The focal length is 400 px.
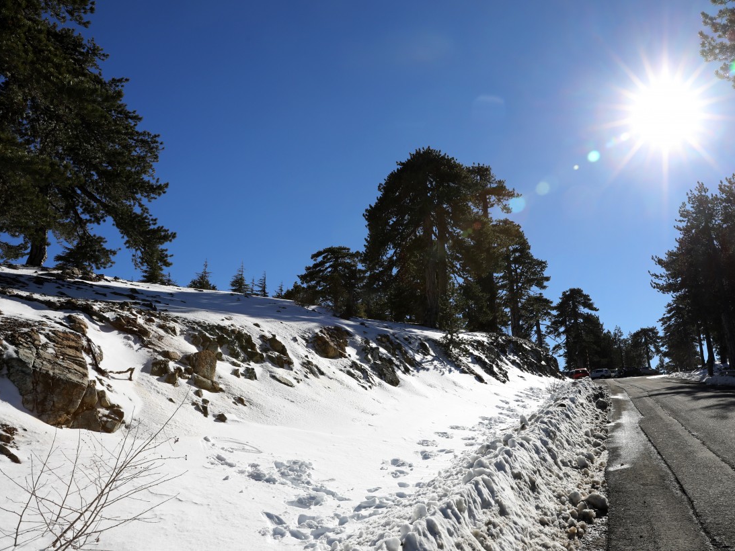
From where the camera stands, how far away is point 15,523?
3.25m

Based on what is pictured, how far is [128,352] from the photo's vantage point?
24.5 feet

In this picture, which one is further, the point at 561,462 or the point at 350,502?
the point at 561,462

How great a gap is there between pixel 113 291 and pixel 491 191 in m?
25.0

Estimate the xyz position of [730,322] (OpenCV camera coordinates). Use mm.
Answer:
(23533, 3065, 24961)

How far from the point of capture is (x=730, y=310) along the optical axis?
2578cm

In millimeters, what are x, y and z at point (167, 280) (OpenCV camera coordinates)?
(-17209, 433, 34902)

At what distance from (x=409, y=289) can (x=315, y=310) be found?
10234 millimetres

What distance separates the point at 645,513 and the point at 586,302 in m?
50.3

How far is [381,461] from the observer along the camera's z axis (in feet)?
21.7

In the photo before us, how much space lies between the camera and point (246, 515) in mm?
4139

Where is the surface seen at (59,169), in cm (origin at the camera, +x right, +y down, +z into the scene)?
(-650, -224, 861)

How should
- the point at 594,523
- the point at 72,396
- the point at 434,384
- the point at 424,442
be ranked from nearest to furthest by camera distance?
the point at 594,523 → the point at 72,396 → the point at 424,442 → the point at 434,384

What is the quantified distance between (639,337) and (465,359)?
215 ft

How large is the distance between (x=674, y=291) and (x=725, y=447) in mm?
28914

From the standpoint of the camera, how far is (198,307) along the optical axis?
40.0 ft

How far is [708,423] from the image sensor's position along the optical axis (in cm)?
871

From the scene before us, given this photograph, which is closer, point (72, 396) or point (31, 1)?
point (72, 396)

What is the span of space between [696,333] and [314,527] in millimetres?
52099

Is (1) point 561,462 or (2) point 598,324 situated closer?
(1) point 561,462

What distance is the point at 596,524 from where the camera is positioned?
431 centimetres

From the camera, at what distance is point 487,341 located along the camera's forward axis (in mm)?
23287

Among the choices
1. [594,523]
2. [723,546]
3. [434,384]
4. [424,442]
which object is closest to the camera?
[723,546]
